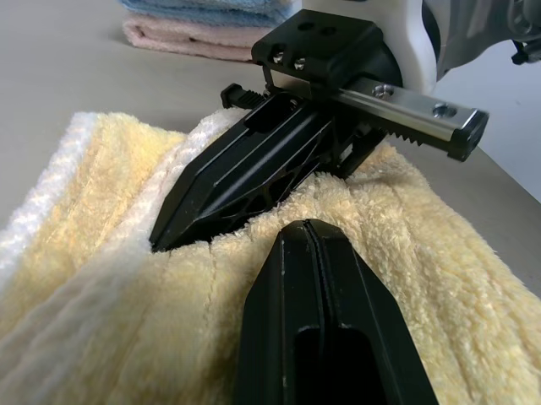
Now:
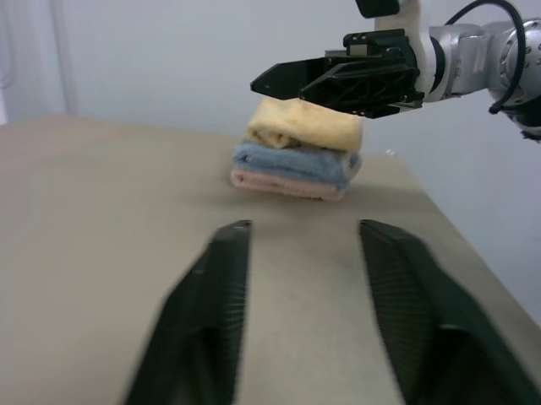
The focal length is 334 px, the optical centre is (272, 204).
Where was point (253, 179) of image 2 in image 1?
[157, 31]
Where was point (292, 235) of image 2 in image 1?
[210, 97]
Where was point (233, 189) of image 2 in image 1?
[130, 47]
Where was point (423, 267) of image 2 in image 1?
on the gripper
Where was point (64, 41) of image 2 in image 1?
out of view
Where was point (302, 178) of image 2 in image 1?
[226, 26]
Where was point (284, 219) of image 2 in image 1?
[201, 80]
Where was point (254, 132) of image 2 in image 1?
out of view
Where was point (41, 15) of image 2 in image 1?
out of view
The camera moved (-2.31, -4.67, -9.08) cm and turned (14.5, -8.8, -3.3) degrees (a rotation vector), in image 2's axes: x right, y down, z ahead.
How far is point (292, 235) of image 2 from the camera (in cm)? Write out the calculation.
Match in image 1: (210, 97)
Lens distortion: small
Corrected for the turn = (210, 97) rotated by (-14.5, 8.8, 3.3) degrees = (267, 184)
Shift in y = 184 - 235 = -51 px
Pixels from centre = 184 - 204 = -20 px
Depth = (focal length * move down - pixels from centre * move ahead) / shift = (334 * (-4.67) - (-20) * (-9.08)) / (-51) = (-1559.78 - 181.6) / (-51) = -1741.38 / (-51) = 34.1 cm
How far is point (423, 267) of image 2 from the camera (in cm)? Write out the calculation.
Match in image 1: it moves with the camera, so can't triangulate
Depth ≈ 7.0 cm
